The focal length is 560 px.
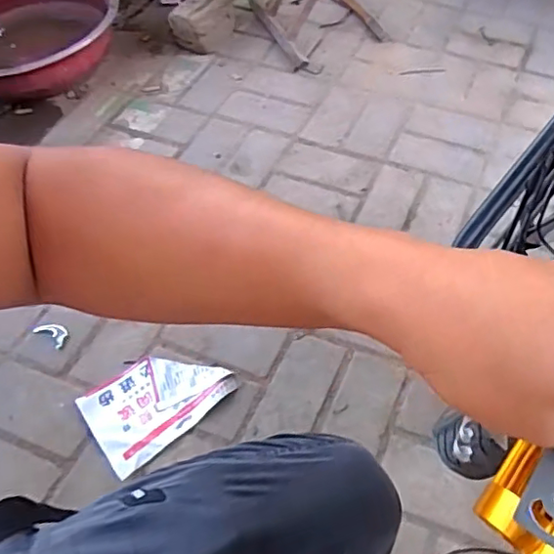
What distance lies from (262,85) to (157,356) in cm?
65.2

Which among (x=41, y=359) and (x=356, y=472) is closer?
(x=356, y=472)

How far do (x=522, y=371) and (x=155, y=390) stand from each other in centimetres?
77.6

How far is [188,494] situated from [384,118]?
2.933 feet

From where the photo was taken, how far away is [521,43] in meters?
1.234

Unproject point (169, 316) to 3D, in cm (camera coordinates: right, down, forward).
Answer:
(-5.1, 1.8, 30.8)

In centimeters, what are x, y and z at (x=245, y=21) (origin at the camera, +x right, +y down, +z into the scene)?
(-7.0, -62.9, 135.1)

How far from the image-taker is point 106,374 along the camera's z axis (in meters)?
0.941

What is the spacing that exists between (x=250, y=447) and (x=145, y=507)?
10.2 centimetres

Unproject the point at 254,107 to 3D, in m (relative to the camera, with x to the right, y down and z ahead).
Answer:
(-0.042, -0.373, 1.224)

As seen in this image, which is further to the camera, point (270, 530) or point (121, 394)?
point (121, 394)

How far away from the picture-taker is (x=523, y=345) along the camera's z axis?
19.1cm

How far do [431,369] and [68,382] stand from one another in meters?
0.820

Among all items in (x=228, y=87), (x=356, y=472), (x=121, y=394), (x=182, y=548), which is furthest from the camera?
(x=228, y=87)

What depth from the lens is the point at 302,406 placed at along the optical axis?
868mm

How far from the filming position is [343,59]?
50.86 inches

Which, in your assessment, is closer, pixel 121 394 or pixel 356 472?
pixel 356 472

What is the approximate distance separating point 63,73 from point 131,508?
3.349 ft

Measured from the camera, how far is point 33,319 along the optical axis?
992 millimetres

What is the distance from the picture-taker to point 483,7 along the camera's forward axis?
129.9 cm

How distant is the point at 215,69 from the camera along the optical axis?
51.52 inches

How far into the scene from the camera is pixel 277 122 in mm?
1208

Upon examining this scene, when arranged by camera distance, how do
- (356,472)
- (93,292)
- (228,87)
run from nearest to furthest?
(93,292)
(356,472)
(228,87)
